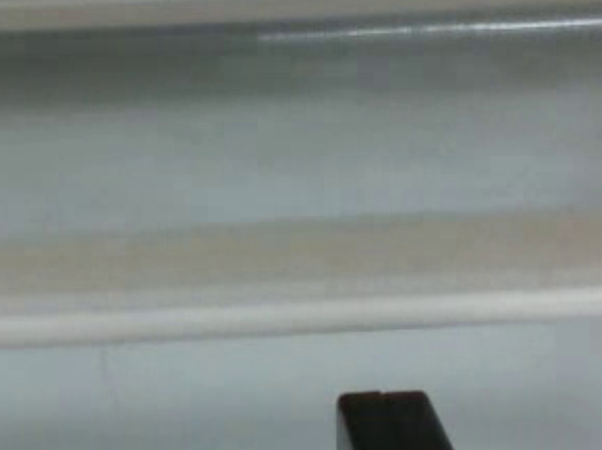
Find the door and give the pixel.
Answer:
[150, 270]

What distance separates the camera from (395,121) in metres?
0.437

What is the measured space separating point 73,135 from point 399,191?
0.370ft

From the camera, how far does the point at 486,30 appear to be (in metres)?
0.454

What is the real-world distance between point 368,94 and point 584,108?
0.237ft

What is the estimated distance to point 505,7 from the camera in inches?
17.91

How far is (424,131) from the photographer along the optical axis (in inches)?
17.14

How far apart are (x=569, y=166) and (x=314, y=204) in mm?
86

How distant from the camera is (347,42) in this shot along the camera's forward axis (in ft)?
1.478

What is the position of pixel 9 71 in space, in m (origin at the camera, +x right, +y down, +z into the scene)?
(-0.102, -0.054, 0.441)

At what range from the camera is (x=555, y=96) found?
0.443 metres

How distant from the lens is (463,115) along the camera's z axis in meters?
0.439

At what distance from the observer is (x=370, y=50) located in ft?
1.474

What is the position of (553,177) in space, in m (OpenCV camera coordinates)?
(0.083, -0.015, 0.429)

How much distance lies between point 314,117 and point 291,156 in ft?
0.057
